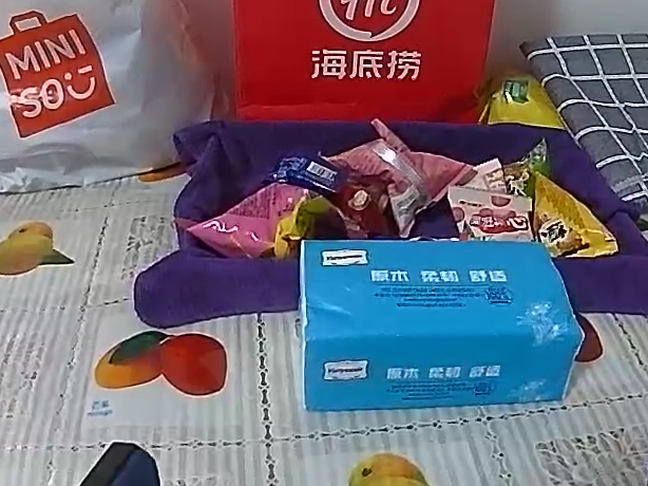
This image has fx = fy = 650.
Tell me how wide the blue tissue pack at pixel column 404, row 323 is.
99 mm.
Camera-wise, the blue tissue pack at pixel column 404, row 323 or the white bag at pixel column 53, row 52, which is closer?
The blue tissue pack.
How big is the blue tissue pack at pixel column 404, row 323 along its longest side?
153 mm.
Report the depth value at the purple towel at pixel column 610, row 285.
446 mm.
